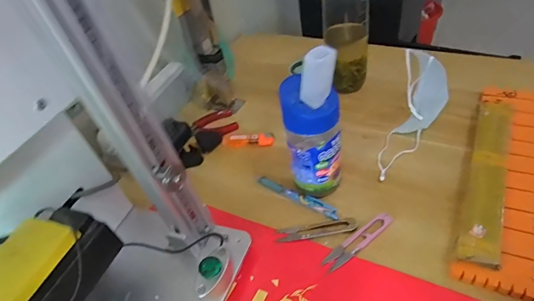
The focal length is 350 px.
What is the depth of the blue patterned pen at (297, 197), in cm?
46.7
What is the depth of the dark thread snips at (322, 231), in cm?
42.9
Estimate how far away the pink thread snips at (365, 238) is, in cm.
41.4
